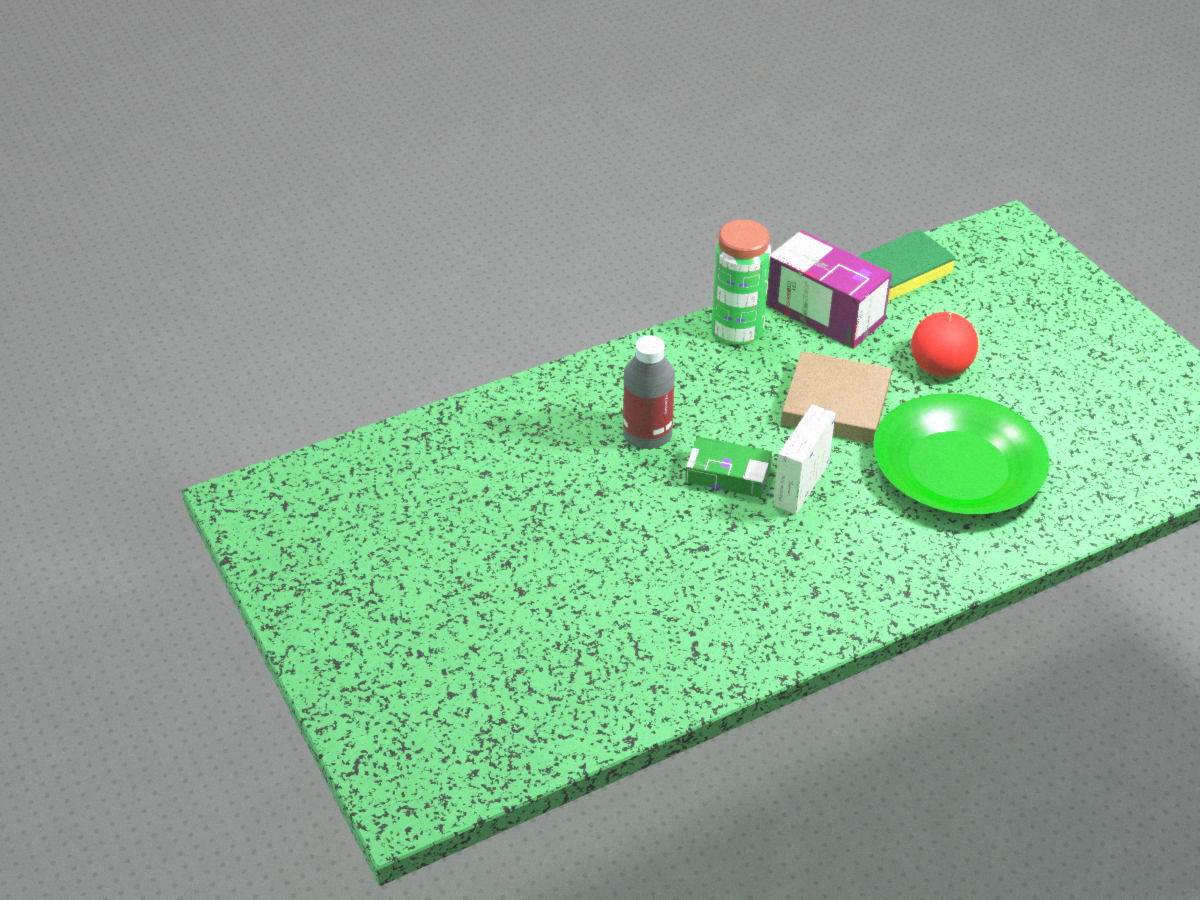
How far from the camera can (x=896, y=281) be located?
2.085m

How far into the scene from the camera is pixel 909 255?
2.121m

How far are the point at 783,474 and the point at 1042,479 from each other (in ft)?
0.916

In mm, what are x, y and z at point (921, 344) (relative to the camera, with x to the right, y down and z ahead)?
(361, -119, 1964)

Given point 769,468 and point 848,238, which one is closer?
point 769,468

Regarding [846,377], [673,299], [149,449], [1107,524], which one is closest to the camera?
[1107,524]

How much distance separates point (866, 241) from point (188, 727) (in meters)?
1.633

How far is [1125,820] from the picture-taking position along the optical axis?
245.6 cm

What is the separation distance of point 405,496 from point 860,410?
1.661ft

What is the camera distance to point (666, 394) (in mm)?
1864

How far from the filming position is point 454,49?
3932 mm

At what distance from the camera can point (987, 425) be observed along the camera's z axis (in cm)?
192.5

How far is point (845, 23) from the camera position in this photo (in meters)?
4.019

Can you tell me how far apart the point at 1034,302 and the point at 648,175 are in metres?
1.591

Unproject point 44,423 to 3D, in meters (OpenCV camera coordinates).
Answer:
(-0.966, -0.046, 3.038)

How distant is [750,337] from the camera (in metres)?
2.026

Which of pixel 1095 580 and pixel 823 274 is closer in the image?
pixel 823 274
